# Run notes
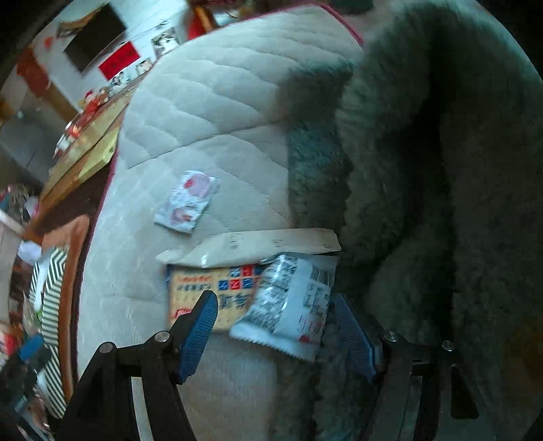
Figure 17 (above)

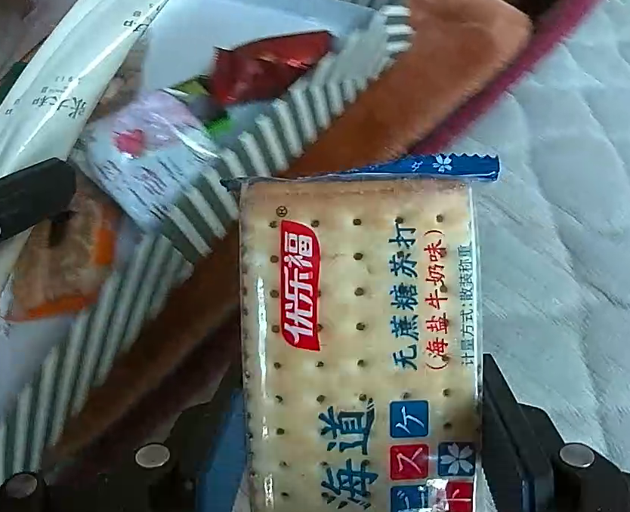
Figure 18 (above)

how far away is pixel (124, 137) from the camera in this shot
7.8 inches
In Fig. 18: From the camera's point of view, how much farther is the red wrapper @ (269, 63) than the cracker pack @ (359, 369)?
5.1 inches
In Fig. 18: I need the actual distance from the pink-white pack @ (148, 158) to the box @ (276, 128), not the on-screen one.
2.3 inches
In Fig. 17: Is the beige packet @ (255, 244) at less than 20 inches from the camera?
yes
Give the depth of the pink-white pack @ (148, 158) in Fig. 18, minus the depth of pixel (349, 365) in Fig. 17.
3.3 inches
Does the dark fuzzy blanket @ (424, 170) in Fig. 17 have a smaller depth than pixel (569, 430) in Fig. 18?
yes
